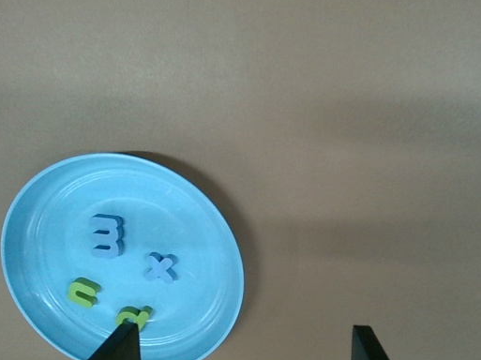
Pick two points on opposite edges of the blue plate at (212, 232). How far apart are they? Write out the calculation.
Actual size ≈ 19.6 cm
Opposite edges: (1, 235), (243, 290)
Size in the image = √((243 - 1)² + (290 - 235)²) = 248 px
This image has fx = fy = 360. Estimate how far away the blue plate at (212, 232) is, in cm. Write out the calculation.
Distance = focal length · actual size / size in the image = 360 · 19.6 / 248 = 28.5 cm
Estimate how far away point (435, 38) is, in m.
0.254
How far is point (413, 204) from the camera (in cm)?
29.1
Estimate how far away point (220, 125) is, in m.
0.279
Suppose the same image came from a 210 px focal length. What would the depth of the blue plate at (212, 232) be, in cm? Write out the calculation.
Distance = focal length · actual size / size in the image = 210 · 19.6 / 248 = 16.6 cm
